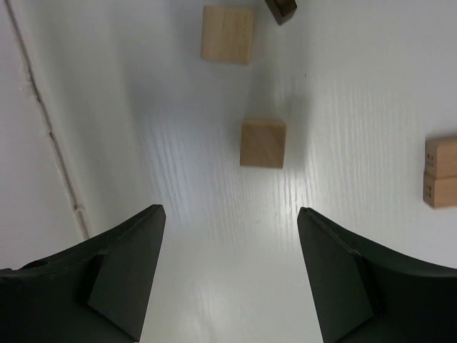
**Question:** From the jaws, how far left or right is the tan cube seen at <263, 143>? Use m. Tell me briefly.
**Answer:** Something like 0.023 m to the right.

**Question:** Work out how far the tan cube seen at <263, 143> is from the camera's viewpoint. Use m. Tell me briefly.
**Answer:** Its depth is about 0.187 m.

